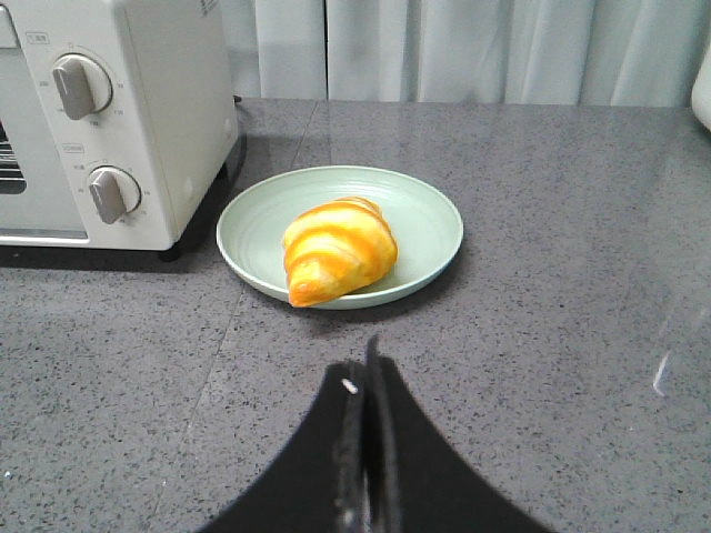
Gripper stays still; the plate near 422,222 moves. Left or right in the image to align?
left
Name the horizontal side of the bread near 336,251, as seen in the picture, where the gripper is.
right
